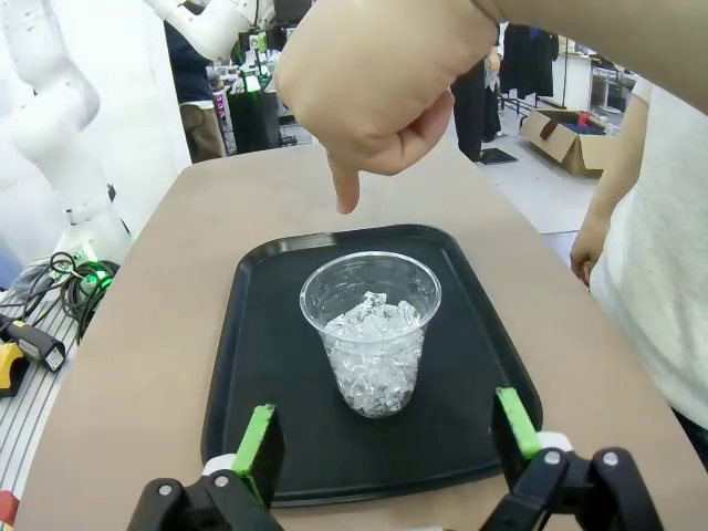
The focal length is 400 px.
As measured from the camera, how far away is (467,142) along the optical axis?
309.1cm

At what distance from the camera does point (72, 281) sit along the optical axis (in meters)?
0.653

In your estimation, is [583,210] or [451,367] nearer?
[451,367]

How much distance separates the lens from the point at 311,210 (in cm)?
56.9

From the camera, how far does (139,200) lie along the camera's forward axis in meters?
1.854

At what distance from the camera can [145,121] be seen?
1.628 meters

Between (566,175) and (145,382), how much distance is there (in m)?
3.329

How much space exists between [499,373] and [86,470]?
352 millimetres

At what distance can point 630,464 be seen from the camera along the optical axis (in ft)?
0.242

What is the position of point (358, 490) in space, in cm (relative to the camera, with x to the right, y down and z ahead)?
(0.9, 13.8, 23.8)

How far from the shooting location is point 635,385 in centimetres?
25.5

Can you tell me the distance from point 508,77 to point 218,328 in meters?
4.582

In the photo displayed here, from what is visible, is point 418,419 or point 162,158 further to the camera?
point 162,158

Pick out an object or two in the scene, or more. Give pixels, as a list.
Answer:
- cup (372,331)

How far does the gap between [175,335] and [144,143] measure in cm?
166.9

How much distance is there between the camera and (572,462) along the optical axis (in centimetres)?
8.5

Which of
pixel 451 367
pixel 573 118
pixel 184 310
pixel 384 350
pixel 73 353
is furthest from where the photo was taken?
pixel 573 118

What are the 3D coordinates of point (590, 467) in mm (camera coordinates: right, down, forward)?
(62, 48, 81)
